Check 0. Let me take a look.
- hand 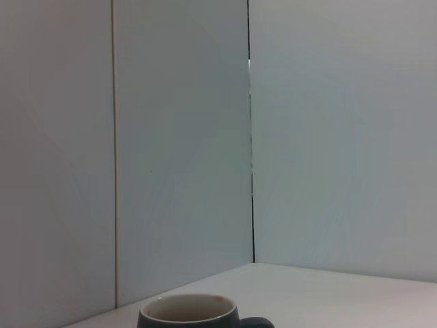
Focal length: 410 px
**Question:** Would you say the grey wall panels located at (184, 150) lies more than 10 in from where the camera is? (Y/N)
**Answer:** Y

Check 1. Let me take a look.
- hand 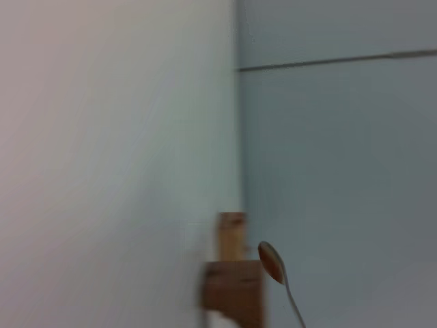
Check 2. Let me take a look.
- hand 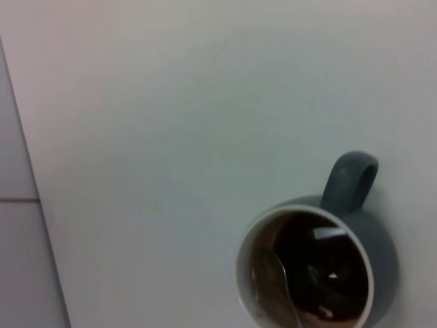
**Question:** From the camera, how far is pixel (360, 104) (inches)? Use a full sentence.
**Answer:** From the lens, pixel (360, 104) is about 12.0 in away.

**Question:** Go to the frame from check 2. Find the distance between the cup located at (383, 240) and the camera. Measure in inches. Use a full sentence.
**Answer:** The range from the camera to the cup located at (383, 240) is 10.9 in.

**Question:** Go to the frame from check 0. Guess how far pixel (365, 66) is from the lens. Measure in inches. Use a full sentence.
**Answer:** Seen from the camera, pixel (365, 66) lies at a depth of 31.4 in.

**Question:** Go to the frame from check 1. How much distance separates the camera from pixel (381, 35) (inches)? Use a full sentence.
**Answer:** From where the picture was taken, pixel (381, 35) is about 17.6 in away.

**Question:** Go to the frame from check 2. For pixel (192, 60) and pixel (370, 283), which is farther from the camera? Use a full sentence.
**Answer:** Of pixel (192, 60) and pixel (370, 283), the one with the larger depth is pixel (192, 60).

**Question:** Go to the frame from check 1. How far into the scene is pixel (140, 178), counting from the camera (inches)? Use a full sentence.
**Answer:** Measured from the camera, pixel (140, 178) is 4.6 in away.

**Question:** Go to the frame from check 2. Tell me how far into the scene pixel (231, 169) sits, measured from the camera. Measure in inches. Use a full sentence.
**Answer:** The estimated depth of pixel (231, 169) from the camera is 13.8 in.

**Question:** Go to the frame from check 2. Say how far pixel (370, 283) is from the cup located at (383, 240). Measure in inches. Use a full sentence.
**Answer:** The cup located at (383, 240) lies at a distance from pixel (370, 283) of about 2.9 in.

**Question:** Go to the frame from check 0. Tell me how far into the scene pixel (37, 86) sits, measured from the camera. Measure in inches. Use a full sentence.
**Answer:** The picture puts pixel (37, 86) at a depth of 20.8 in.

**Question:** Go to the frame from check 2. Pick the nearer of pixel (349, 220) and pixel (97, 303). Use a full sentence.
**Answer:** When pixel (349, 220) and pixel (97, 303) are compared by distance to the camera, the closer is pixel (349, 220).

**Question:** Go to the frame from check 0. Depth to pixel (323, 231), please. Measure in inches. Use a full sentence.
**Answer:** Looking through the camera, pixel (323, 231) is about 33.6 in away.

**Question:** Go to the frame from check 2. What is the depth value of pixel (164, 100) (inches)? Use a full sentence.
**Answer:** Looking through the camera, pixel (164, 100) is about 15.2 in away.

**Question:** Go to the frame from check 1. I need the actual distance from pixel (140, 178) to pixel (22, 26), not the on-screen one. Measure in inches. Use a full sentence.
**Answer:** The direct distance between pixel (140, 178) and pixel (22, 26) works out to 2.3 in.

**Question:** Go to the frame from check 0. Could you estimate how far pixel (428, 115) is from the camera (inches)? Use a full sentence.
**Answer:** The range from the camera to pixel (428, 115) is 29.1 in.

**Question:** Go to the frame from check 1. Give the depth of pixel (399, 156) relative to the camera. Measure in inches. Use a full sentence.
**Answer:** The camera is separated from pixel (399, 156) by 18.5 in.

